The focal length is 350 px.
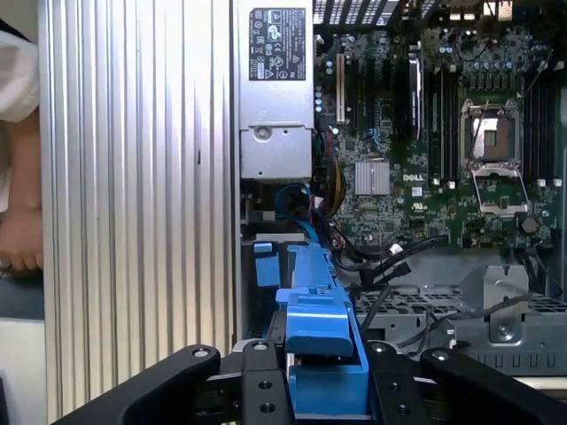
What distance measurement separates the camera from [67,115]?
18.78 inches

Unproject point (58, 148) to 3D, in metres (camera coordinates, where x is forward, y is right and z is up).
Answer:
(0.477, -0.310, 0.094)

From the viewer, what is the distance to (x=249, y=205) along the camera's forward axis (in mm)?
344

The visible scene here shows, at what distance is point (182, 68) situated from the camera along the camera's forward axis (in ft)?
1.55

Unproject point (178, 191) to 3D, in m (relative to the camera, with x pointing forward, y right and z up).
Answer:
(0.477, -0.144, 0.034)

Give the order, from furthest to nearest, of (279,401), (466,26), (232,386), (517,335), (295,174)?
(466,26), (517,335), (295,174), (232,386), (279,401)

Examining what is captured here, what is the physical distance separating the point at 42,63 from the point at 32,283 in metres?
0.42

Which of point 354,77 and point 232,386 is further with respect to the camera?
point 354,77

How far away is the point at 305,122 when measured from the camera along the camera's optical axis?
309 mm

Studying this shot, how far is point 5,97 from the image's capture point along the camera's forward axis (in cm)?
53.6

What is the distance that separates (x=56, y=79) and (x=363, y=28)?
41.8 cm

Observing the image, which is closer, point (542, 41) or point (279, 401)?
point (279, 401)

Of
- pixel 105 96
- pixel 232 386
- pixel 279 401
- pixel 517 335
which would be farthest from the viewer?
pixel 105 96

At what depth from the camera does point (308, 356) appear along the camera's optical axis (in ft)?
0.35

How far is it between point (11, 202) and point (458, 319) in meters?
0.74

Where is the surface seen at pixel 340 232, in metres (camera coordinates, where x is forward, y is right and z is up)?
(0.455, 0.073, -0.021)

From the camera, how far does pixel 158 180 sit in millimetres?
477

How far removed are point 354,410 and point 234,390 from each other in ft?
0.12

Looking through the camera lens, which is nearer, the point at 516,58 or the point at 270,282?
the point at 270,282

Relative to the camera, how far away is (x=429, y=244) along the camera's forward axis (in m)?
0.32

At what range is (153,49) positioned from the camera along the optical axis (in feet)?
1.55

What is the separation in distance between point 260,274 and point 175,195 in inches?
8.45

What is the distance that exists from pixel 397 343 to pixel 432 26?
390 mm
